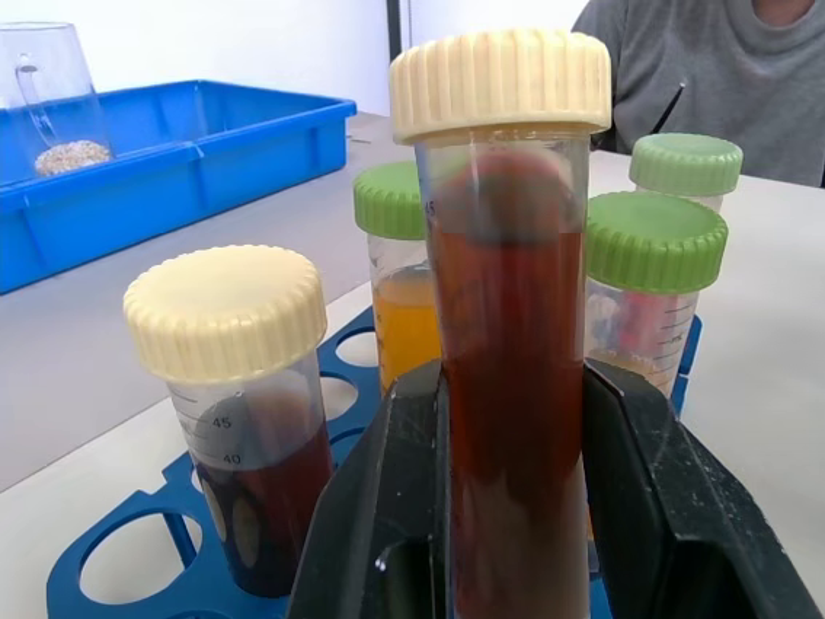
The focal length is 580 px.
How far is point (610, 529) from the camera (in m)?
0.077
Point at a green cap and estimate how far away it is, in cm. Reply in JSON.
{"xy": [674, 163], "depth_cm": 17.8}
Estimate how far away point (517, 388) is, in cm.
8.4
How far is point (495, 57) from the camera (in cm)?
6.8
